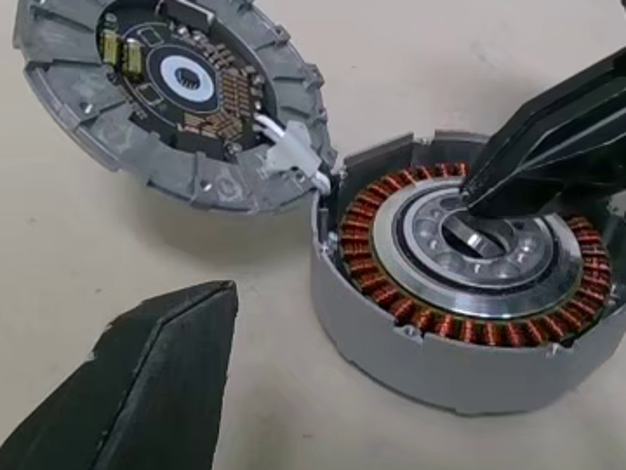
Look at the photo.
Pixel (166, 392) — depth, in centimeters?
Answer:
~7.6 centimeters
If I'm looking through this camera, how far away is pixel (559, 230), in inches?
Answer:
~7.0 inches
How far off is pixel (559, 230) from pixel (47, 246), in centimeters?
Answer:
~13.9 centimeters
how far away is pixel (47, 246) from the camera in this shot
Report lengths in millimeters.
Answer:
~195 millimeters
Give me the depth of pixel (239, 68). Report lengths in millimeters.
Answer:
~198 millimeters
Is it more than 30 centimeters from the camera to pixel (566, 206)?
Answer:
no
